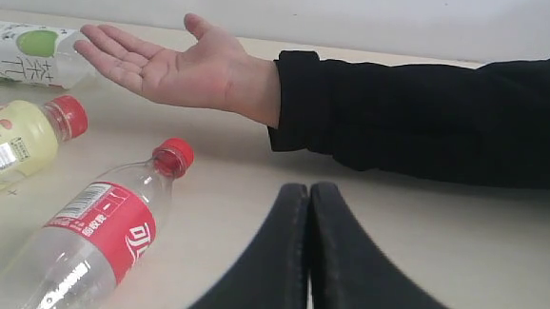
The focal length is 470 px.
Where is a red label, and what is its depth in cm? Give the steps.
Location: (107, 214)
Endpoints: (74, 198), (143, 252)
Span in the image = sqrt((143 - 74)**2 + (252 - 198)**2) = 88 px
Actual span ~ 6.0 cm
Distance = focal length * actual span / span in the image = 470 * 6.0 / 88 = 32.0 cm
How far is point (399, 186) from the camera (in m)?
0.43
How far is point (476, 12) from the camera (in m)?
0.65
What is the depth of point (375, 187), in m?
0.42
